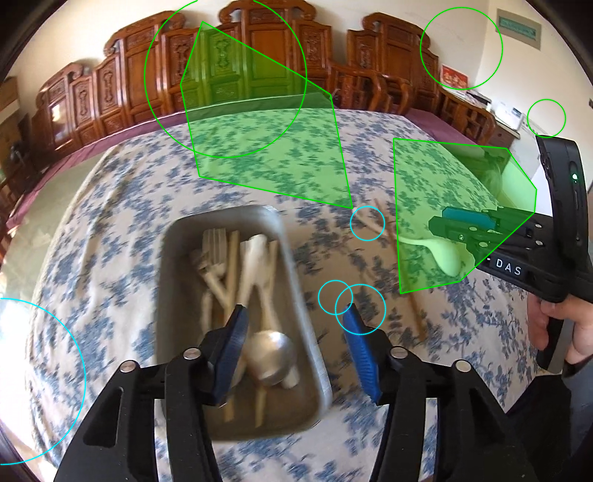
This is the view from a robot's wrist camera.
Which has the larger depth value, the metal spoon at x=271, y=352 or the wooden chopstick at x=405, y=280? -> That's the wooden chopstick.
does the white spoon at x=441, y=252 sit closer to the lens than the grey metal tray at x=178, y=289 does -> no
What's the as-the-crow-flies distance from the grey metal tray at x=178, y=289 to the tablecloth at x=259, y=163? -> Best guess: 263 mm.
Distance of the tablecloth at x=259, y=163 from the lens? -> 378 mm.
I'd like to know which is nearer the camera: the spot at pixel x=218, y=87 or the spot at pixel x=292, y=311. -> The spot at pixel x=292, y=311, I think.
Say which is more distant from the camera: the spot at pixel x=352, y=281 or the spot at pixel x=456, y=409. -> Farther: the spot at pixel x=352, y=281
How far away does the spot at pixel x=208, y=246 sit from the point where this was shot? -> Estimated at 239 mm.
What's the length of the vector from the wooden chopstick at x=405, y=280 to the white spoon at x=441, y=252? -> About 64 mm.
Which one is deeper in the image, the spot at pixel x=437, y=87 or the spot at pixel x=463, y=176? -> The spot at pixel x=437, y=87 is deeper.
